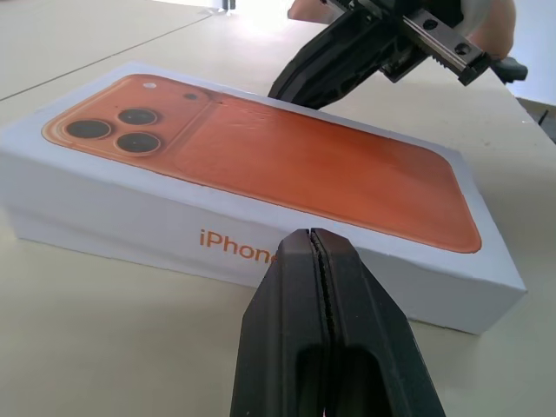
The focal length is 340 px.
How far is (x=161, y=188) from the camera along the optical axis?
10.7cm

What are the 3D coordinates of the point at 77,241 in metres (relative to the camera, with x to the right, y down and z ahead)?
(-0.076, 0.012, 0.128)

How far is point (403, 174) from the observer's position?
0.489 ft

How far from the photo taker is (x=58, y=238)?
0.425 feet

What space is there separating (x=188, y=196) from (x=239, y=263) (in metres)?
0.03

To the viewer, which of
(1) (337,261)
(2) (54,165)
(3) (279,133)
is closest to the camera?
(1) (337,261)

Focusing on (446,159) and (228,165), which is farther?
(446,159)

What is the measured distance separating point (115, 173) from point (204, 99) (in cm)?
7.0

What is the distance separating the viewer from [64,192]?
0.376 feet

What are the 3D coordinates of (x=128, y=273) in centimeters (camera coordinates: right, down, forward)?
(-5.6, 2.4, 12.8)

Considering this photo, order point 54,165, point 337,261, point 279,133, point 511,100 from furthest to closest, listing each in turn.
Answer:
point 511,100
point 279,133
point 54,165
point 337,261

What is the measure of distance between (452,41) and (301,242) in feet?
0.41

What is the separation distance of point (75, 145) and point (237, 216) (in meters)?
0.06

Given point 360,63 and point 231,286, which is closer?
point 231,286

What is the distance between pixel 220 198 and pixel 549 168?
0.883 feet

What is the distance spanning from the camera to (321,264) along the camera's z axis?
2.87 inches

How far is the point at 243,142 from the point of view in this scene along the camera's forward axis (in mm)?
137

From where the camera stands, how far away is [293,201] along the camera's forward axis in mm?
116

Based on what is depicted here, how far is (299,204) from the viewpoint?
115 mm

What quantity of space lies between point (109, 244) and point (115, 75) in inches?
3.89

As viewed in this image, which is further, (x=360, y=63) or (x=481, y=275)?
(x=360, y=63)

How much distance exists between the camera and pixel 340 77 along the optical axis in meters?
0.18

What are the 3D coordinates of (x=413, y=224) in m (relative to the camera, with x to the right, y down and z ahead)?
(0.047, 0.005, 0.118)
